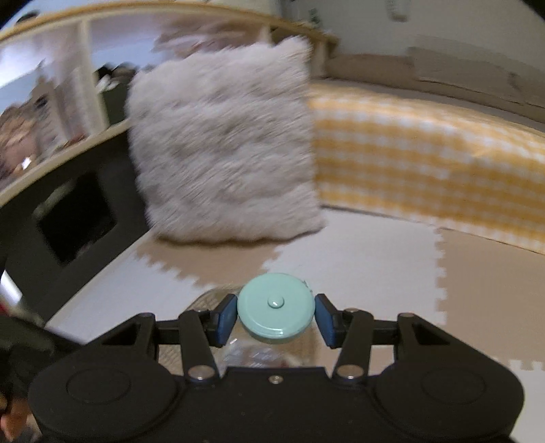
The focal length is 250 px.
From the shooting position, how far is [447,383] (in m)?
0.044

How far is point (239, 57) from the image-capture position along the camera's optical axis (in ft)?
1.153

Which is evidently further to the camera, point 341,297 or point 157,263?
point 157,263

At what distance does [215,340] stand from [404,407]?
7.8 cm

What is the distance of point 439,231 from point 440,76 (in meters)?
1.179

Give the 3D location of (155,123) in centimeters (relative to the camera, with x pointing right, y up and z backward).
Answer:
(-21.5, 19.9, -37.9)

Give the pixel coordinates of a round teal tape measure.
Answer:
(276, 306)

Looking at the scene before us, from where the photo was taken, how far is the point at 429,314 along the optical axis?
297 millimetres

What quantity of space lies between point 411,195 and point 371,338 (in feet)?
1.447

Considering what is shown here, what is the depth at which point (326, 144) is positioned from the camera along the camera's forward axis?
0.452 m

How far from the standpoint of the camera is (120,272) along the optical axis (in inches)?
17.53

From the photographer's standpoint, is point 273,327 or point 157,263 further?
point 157,263

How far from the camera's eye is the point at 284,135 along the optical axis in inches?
15.09

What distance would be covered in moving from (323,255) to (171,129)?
33.8 centimetres

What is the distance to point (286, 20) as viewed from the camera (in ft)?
2.592

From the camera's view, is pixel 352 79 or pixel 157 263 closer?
pixel 157 263

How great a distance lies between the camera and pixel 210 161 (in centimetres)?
39.4

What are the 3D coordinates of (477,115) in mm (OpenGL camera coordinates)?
(526, 321, -456)
